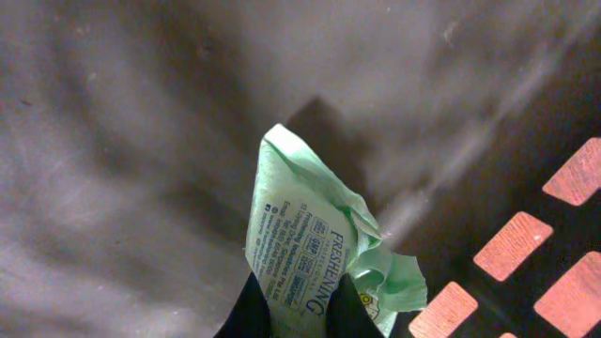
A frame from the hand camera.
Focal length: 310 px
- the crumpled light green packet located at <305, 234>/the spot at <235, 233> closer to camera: The crumpled light green packet located at <305, 234>
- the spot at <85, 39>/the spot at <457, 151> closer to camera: The spot at <85, 39>
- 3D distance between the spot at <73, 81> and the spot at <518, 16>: 5.3 inches
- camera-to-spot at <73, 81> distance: 2.9 inches
